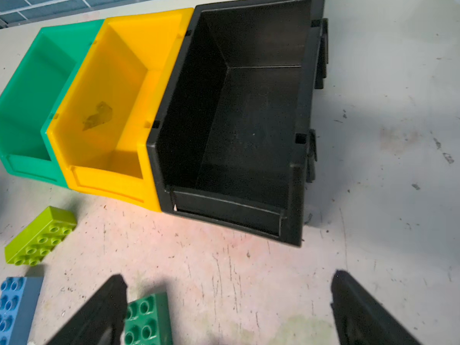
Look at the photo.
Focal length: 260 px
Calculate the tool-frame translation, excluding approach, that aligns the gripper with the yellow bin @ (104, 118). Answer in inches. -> left: 5.4 inches; down: 1.1 inches
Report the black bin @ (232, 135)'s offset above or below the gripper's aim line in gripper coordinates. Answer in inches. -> down: 1.3 inches
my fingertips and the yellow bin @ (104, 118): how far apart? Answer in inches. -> 10.2 inches
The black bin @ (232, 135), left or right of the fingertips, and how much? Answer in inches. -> right: 0.4 inches
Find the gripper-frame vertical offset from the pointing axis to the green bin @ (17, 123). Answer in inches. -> down: 1.8 inches
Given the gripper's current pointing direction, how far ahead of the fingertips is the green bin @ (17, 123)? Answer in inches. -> 9.6 inches
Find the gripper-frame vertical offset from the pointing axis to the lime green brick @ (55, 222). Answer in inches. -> down: 4.4 inches
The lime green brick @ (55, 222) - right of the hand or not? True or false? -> false
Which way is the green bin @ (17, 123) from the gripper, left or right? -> left
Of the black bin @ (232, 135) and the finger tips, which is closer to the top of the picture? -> the black bin @ (232, 135)
